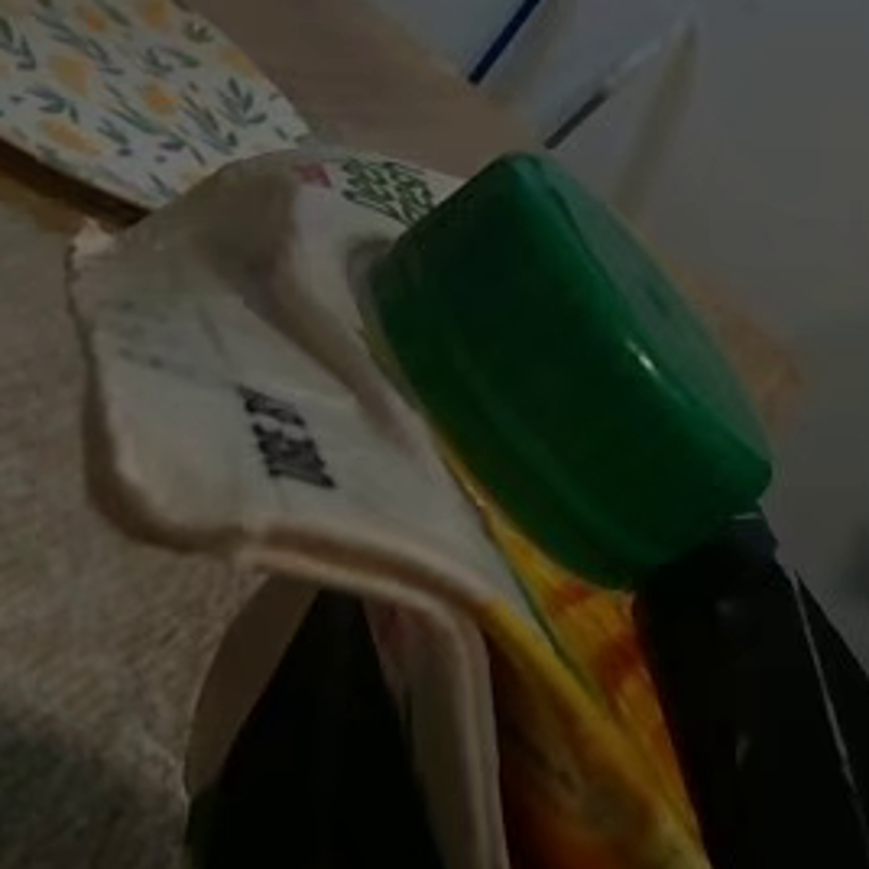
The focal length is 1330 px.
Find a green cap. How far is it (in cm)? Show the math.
Location: (549, 348)
Edge pixels: (442, 205), (694, 547)
Apparent span = sqrt((694 - 442)^2 + (547 - 205)^2) = 425 px
Physical span ≈ 2.5 cm
Depth = focal length * physical span / apparent span = 1330 * 2.5 / 425 = 7.8 cm
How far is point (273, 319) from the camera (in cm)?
7.5
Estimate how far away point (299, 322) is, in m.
0.074
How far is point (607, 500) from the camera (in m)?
0.075
